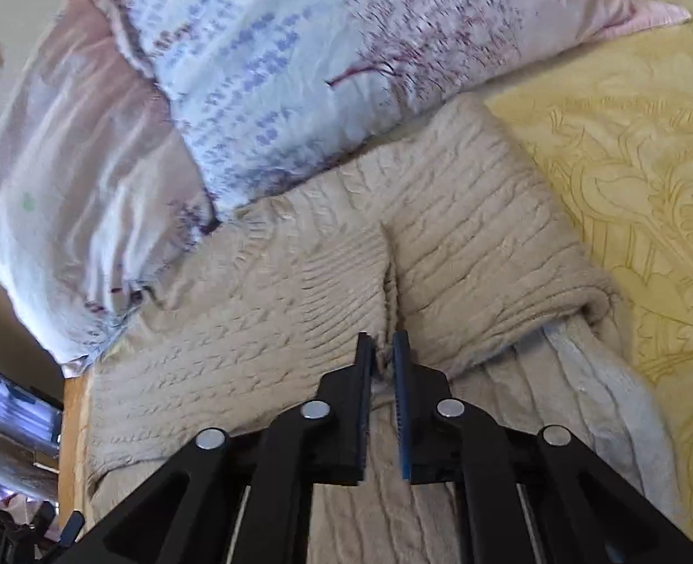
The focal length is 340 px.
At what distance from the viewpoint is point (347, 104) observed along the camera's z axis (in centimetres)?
19.6

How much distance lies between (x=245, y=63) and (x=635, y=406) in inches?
10.82

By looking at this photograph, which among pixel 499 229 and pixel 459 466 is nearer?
pixel 459 466

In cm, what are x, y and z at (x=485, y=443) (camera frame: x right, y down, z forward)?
(2.9, 3.6, 6.5)

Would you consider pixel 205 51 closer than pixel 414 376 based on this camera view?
No

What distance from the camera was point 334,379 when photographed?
96mm

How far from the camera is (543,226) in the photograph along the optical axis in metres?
0.11

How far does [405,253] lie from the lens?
0.15 m

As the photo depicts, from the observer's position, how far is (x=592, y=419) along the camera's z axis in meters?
0.08

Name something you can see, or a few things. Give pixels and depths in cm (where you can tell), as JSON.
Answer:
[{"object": "yellow bedspread", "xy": [689, 229]}, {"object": "sweater", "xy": [285, 318], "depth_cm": 17.6}]

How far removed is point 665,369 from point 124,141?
16.40 inches

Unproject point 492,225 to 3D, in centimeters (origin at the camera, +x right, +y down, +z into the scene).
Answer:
(5.9, -2.3, 12.9)

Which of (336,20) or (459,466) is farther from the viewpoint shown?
(336,20)

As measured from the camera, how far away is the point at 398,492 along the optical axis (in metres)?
0.11

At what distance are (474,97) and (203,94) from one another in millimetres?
195

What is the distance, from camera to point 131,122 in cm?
25.9

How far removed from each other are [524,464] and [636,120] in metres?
0.18

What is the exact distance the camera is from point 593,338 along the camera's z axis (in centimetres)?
9.0
